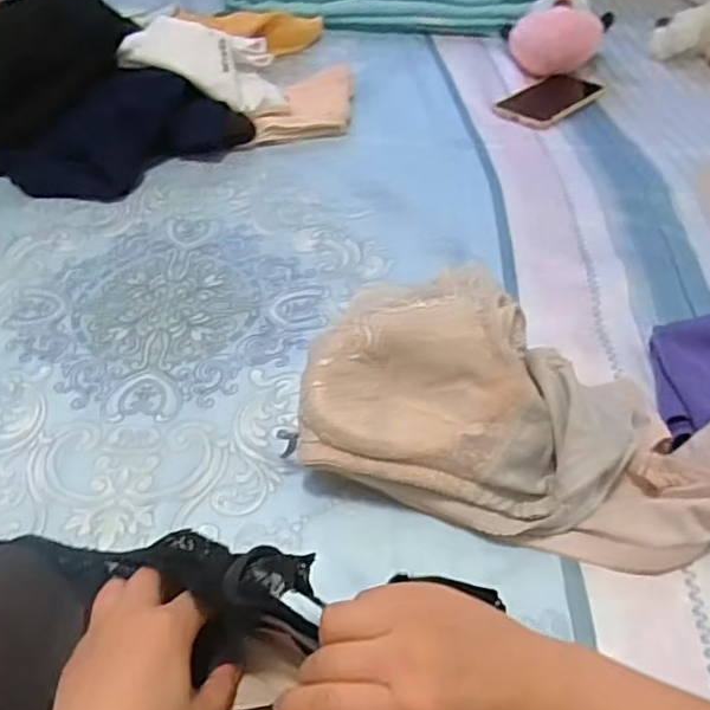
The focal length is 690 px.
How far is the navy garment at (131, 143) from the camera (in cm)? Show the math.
Opposite edges: (14, 185), (217, 100)
Physical size ≈ 24.3 cm
Size in pixels = √((217 - 14)² + (185 - 100)²) = 220 px
Distance = focal length × physical size / size in pixels = 690 × 24.3 / 220 = 76.2 cm
